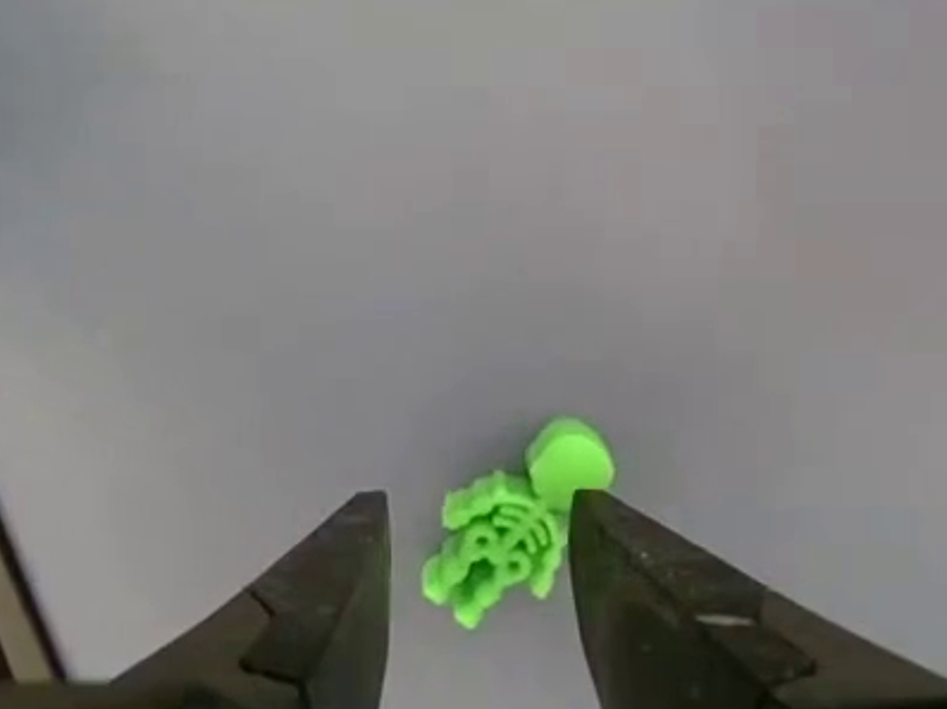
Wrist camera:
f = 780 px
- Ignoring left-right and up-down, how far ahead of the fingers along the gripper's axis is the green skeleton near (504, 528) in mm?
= 8
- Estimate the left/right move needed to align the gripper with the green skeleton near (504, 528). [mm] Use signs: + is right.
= 4
